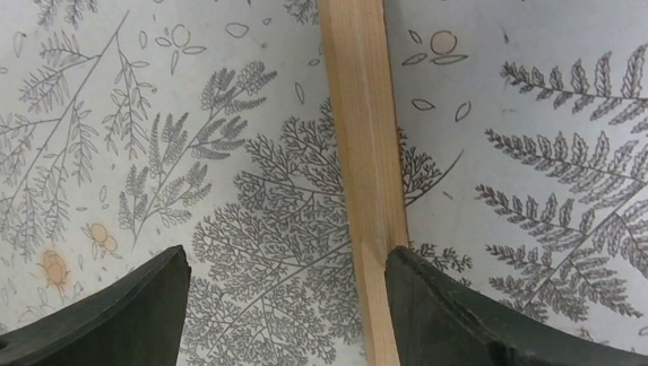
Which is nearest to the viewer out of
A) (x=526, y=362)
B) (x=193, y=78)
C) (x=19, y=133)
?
(x=526, y=362)

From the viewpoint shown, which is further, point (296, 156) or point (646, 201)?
point (296, 156)

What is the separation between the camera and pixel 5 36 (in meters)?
0.210

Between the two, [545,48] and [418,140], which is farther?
[418,140]

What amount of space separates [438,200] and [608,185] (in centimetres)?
4.8

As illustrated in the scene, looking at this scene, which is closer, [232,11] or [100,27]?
[232,11]

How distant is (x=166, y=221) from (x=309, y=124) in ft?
0.268

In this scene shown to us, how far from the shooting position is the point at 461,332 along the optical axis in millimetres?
85

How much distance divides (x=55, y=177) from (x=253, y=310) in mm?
115

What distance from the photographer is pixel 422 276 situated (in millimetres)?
113

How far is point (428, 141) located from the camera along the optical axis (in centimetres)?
16.0

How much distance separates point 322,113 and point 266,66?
26mm

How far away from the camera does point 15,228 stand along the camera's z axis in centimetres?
24.7

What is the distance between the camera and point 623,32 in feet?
0.440

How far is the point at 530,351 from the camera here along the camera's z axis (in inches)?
2.74

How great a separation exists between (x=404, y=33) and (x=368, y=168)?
43mm

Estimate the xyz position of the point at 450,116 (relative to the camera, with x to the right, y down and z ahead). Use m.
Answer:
(0.039, -0.020, 0.156)

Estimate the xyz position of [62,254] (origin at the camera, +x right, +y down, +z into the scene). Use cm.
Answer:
(-13.4, 3.7, 24.0)

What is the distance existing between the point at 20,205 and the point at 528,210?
0.772 ft

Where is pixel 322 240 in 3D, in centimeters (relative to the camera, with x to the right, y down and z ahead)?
(-0.1, 2.2, 18.5)

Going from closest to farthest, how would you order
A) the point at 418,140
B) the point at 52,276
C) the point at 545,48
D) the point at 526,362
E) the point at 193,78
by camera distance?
1. the point at 526,362
2. the point at 545,48
3. the point at 418,140
4. the point at 193,78
5. the point at 52,276

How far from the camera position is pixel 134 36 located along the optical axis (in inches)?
7.34

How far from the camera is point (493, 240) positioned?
0.534 feet
